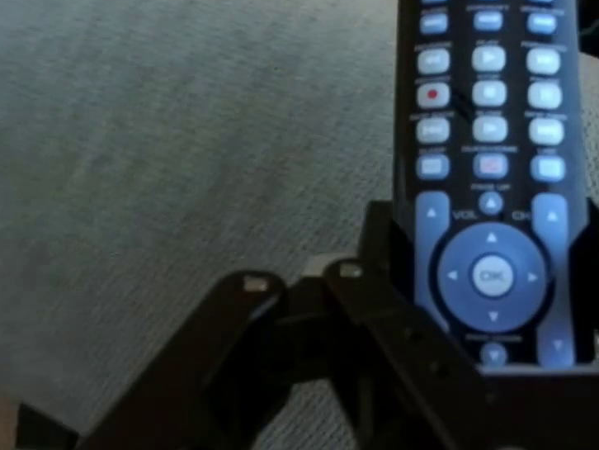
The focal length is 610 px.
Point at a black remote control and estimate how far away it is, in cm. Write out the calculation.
Pixel: (488, 172)
Endpoints: (394, 149), (582, 149)
Span in pixels = 582 - 394 = 188 px
True span ≈ 4.6 cm
Depth = focal length * true span / span in pixels = 610 * 4.6 / 188 = 14.9 cm
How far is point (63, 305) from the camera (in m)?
0.24
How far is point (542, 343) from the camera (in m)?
0.14
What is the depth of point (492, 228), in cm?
14.2
